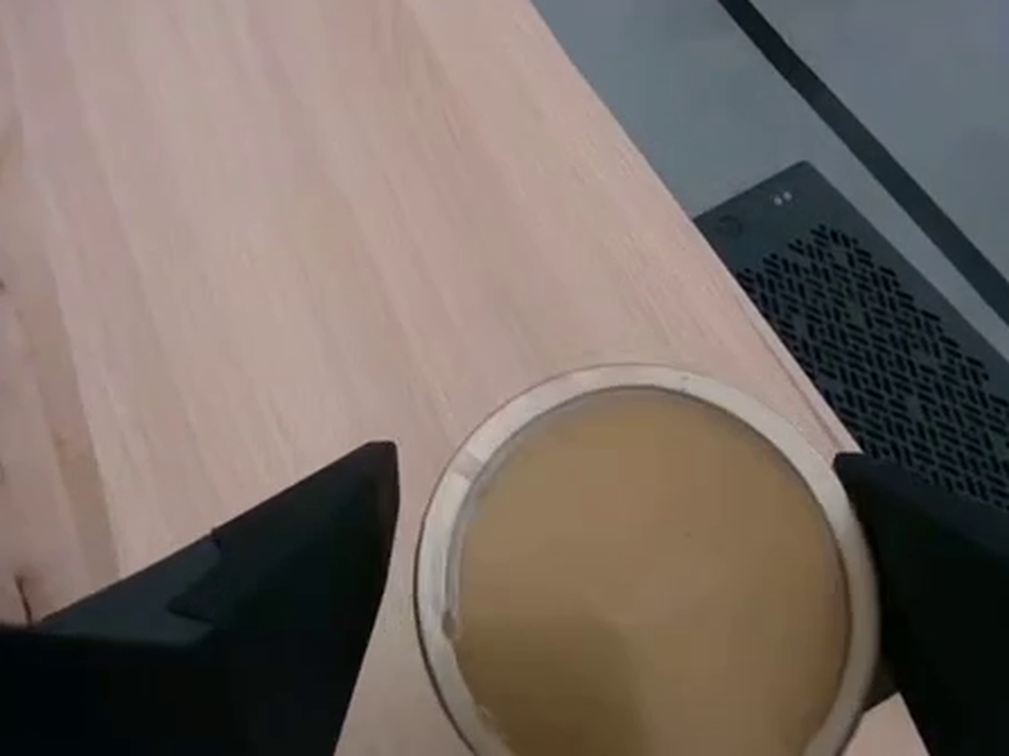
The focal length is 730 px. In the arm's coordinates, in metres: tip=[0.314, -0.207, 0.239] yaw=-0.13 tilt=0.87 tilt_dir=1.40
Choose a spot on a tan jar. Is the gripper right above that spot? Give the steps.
Tan jar: pixel (648, 565)
Where the gripper would land: (621, 480)
Offset right in the image ≈ 0.001 m
Offset up in the image ≈ -0.016 m
Image right, in the arm's axes = (cos(yaw), sin(yaw)) = (cos(-0.13), sin(-0.13)) = (0.992, -0.130)
Image up, in the arm's axes = (-sin(yaw), cos(yaw)) = (0.130, 0.992)
Move = offset right × image right + offset up × image up = 0.001 × (0.992, -0.130) + (-0.016) × (0.130, 0.992) = (-0.001, -0.016) m
Goal = tip + move = (0.314, -0.207) + (-0.001, -0.016) = (0.313, -0.223) m
Distance to move = √((-0.001)² + (-0.016)²) = 0.016 m
Lined up (within 0.02 m)? 0.016 < 0.02, so yes
